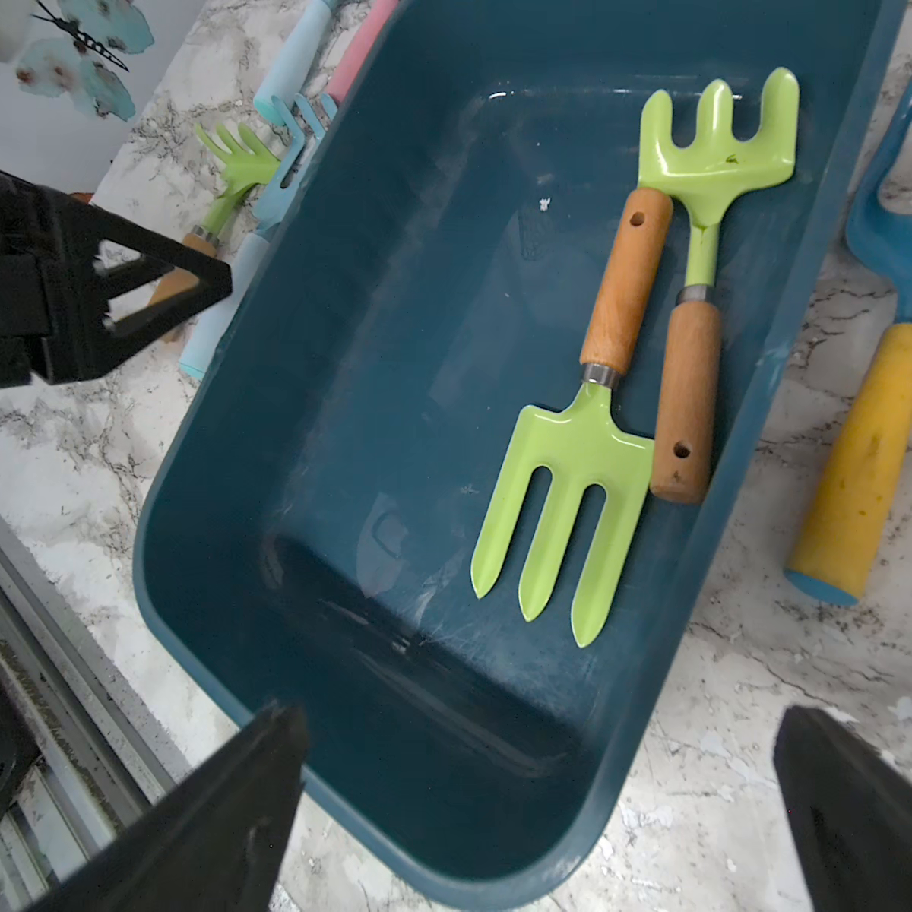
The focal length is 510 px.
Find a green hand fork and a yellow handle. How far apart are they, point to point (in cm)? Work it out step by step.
Green hand fork: at (717, 169), depth ≈ 22.6 cm
Yellow handle: at (834, 552), depth ≈ 17.6 cm
Offset across the image ≈ 15.1 cm
Depth offset = 22.6 - 17.6 = 5.0 cm
Distance = √(offset across the image² + depth offset²) = √(15.1² + 5.0²) = 15.9 cm
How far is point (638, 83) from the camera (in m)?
0.273
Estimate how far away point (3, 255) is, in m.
0.179
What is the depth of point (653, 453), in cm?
20.3
